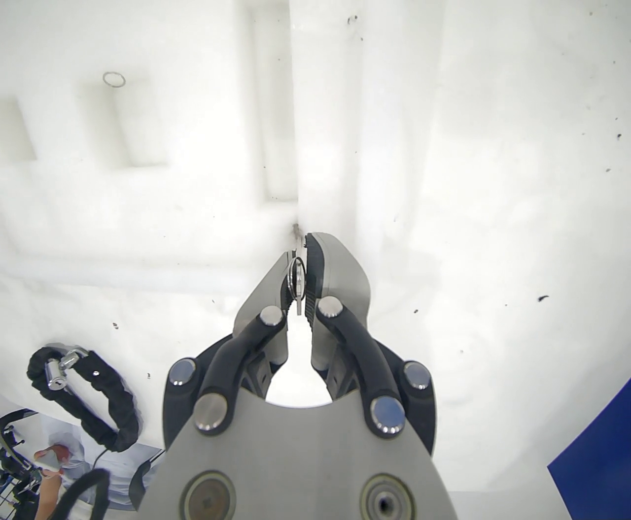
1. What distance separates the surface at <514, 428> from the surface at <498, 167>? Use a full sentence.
The distance of the surface at <514, 428> from the surface at <498, 167> is about 29.2 cm.
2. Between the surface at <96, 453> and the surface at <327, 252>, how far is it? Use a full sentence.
The vector from the surface at <327, 252> to the surface at <96, 453> has a length of 93.5 cm.
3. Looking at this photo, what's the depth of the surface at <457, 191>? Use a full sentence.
In camera coordinates, the surface at <457, 191> has a depth of 14.7 cm.
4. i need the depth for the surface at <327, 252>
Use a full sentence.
The distance from the camera to the surface at <327, 252> is 10.7 cm.
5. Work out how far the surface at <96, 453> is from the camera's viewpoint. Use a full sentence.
Along the camera's viewing axis, the surface at <96, 453> is 56.9 cm out.
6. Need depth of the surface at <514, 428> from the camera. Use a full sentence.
In this image, the depth of the surface at <514, 428> is roughly 23.7 cm.
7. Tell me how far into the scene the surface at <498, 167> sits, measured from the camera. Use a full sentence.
In this image, the depth of the surface at <498, 167> is roughly 13.8 cm.
